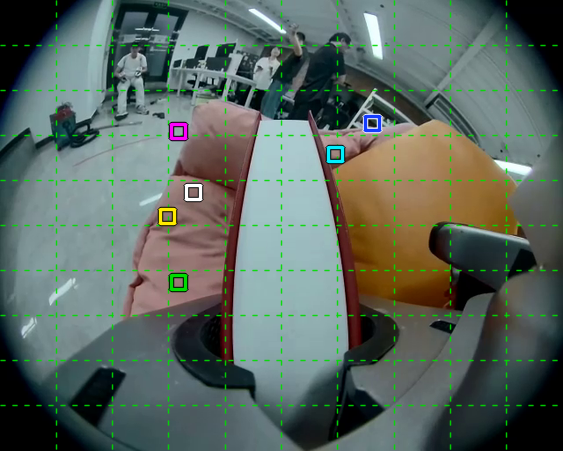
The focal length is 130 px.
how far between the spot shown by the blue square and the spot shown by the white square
160.4 inches
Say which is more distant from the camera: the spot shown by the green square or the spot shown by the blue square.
the spot shown by the blue square
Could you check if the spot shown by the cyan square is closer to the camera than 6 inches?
no
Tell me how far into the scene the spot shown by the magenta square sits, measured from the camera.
41.3 inches
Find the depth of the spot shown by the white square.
8.6 inches
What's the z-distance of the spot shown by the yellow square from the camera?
7.4 inches
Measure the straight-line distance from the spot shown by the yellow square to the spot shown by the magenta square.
64.9 inches
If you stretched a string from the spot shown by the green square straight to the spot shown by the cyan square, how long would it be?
15.2 inches
